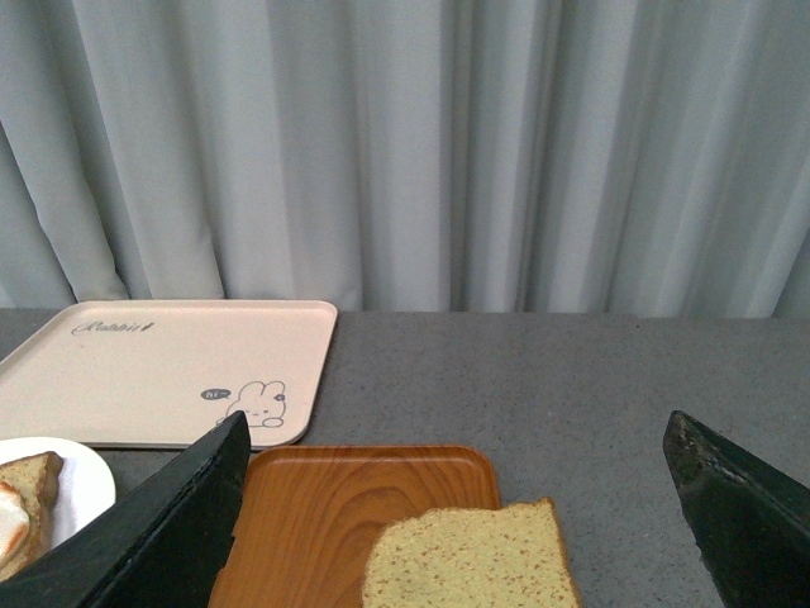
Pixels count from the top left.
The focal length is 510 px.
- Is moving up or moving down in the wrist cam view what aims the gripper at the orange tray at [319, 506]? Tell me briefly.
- Down, toward the orange tray at [319, 506].
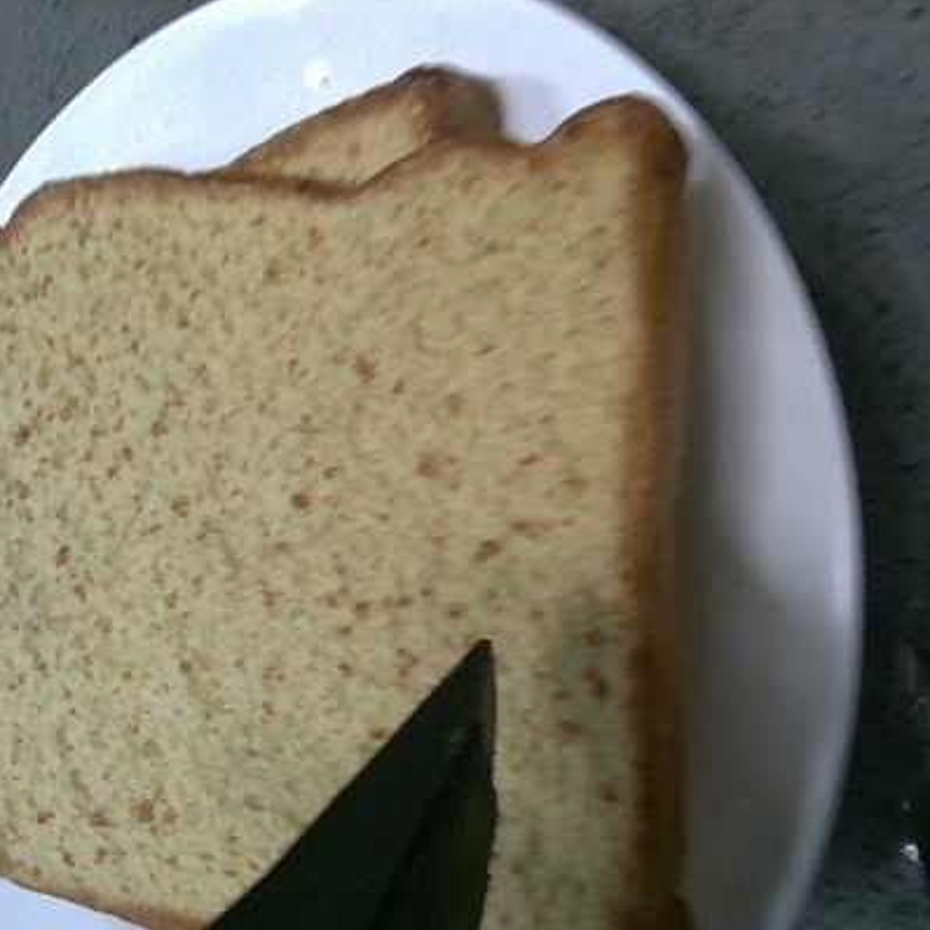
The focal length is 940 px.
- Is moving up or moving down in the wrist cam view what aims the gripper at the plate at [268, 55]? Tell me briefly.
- Up, toward the plate at [268, 55].
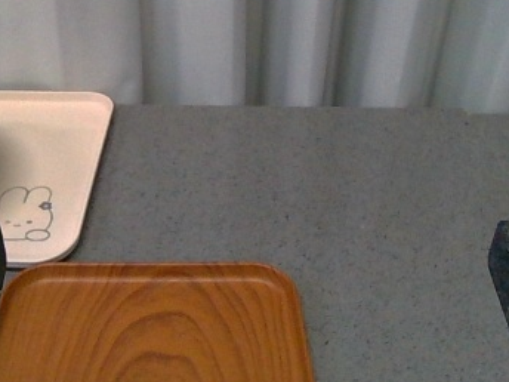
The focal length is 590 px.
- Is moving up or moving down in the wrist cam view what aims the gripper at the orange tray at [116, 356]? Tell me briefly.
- Down, toward the orange tray.
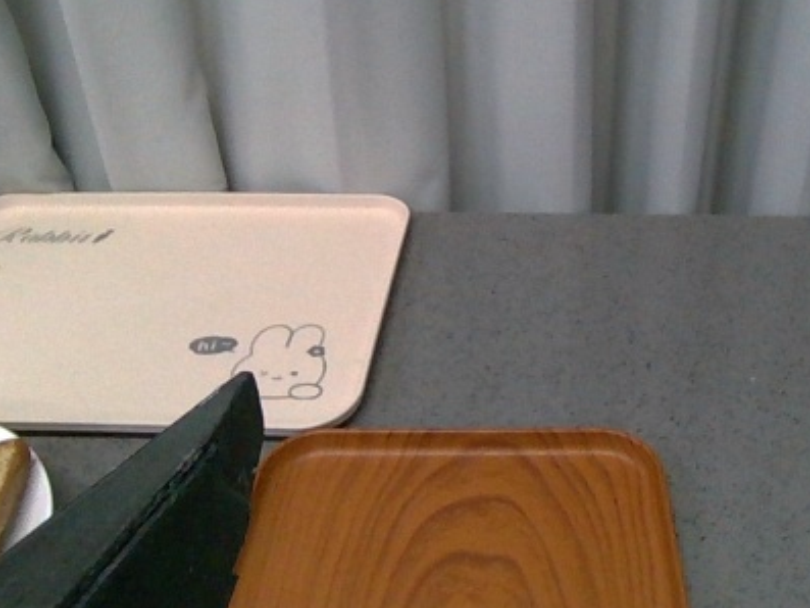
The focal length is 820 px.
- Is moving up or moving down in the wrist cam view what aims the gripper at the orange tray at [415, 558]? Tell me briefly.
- Down, toward the orange tray.
